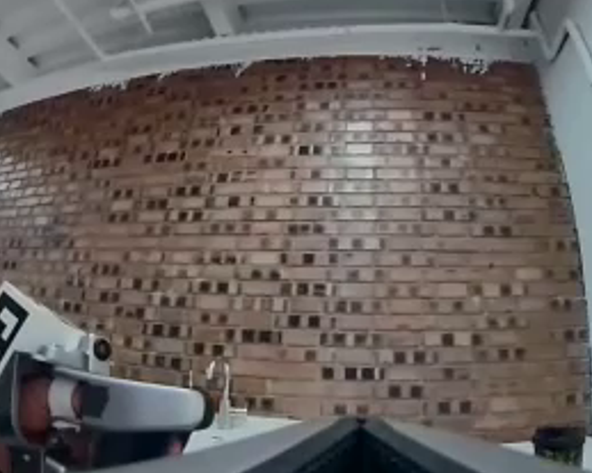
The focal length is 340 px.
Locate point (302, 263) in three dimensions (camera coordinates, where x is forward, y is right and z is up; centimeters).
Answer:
(132.1, 2.5, -10.4)

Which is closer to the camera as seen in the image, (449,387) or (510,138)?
(449,387)

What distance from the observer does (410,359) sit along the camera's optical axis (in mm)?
1120

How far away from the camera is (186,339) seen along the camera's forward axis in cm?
132.8

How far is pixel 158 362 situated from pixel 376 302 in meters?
0.885

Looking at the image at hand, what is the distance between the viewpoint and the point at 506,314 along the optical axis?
1086 mm

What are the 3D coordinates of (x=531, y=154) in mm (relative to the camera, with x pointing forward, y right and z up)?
(1258, 1002, 371)

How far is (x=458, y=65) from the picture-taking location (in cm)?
148.8

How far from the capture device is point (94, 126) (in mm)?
1842

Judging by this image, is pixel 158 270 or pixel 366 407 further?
pixel 158 270

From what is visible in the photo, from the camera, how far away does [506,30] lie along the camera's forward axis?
1320 millimetres

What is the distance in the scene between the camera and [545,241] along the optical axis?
1.133 m

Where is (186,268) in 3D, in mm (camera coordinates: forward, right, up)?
(1424, -453, -129)

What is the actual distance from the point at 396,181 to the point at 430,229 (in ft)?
0.804

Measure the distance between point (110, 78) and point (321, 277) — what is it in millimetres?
1782

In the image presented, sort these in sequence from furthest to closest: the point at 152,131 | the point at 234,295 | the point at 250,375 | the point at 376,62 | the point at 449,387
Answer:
the point at 152,131 > the point at 376,62 > the point at 234,295 > the point at 250,375 > the point at 449,387

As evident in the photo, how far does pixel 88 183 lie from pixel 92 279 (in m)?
0.519

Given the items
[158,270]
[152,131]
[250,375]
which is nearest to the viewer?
[250,375]

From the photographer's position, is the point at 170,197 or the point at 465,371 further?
the point at 170,197

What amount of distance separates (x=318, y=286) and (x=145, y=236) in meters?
0.811

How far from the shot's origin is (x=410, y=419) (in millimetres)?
1055

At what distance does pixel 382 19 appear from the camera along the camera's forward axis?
1.823 meters

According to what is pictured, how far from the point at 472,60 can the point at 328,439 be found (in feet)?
6.188
